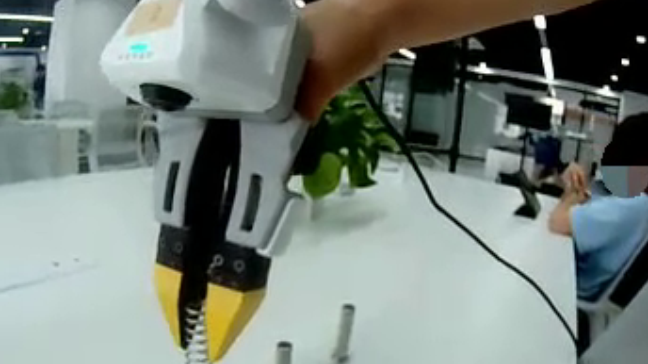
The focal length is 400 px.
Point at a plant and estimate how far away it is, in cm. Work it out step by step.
Pixel: (351, 131)
Edges: (322, 196), (369, 108)
Size in the image = √((369 − 322)² + (196 − 108)²) = 100 px
Physical size ≈ 19.4 cm
Depth = focal length × physical size ÷ size in the image = 400 × 19.4 ÷ 100 = 77.6 cm
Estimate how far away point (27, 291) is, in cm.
39.0
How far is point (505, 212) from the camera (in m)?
1.130
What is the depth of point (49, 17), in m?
4.691
